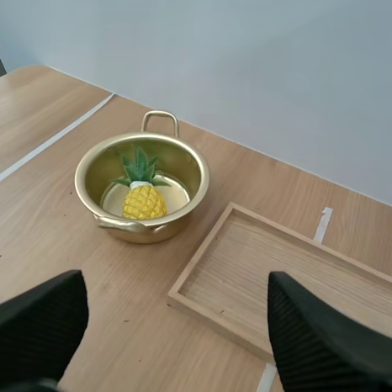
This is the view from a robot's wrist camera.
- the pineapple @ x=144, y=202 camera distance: 396 mm
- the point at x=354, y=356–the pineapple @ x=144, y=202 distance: 350 mm
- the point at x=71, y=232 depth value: 431 mm
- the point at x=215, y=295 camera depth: 375 mm
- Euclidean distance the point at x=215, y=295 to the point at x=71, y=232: 204 mm
